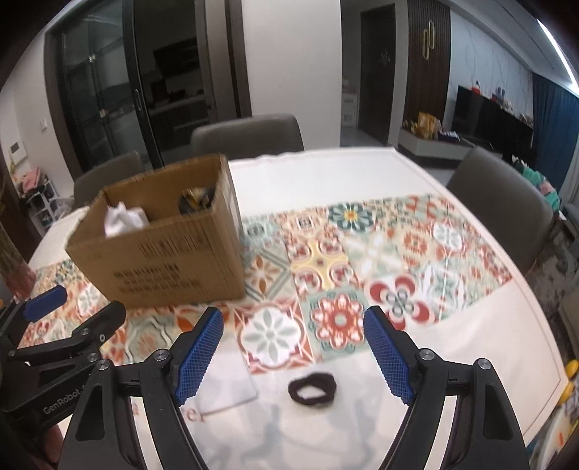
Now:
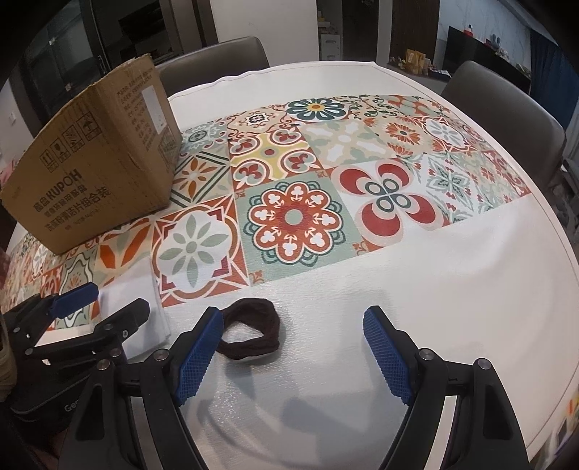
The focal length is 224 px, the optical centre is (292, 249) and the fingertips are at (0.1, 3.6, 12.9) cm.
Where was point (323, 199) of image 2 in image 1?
[359, 308]
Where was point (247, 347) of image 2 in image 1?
[314, 399]
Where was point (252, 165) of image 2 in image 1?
[309, 274]
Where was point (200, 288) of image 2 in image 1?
[280, 363]
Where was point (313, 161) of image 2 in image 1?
[352, 274]
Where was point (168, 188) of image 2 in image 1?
[243, 282]
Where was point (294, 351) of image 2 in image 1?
[344, 403]
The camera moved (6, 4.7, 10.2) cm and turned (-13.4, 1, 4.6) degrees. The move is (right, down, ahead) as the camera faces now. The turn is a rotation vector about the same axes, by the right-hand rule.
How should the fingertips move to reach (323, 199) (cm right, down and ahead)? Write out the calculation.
Match in image 1: (359, 308)
Lens distortion: too large to triangulate
Estimated depth: about 18.9 cm
Right of the camera = (x - centre x) * depth / focal length = (323 - 292) * 18.9 / 224 = 2.6 cm
Down from the camera = (y - centre y) * depth / focal length = (199 - 249) * 18.9 / 224 = -4.2 cm
Offset = (right, down, depth) - fingertips = (2.6, -4.2, 18.9) - (0.1, 3.6, 12.9) = (2.5, -7.8, 6.0) cm
Would closing now pinch that exact spot? no
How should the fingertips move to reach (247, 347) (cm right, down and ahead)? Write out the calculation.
Match in image 1: (314, 399)
Lens distortion: too large to triangulate
Estimated depth: about 12.0 cm
Right of the camera: about -2.6 cm
Down from the camera: about 5.8 cm
Offset = (right, down, depth) - fingertips = (-2.6, 5.8, 12.0) - (0.1, 3.6, 12.9) = (-2.7, 2.2, -0.9) cm
Would closing now pinch that exact spot? no
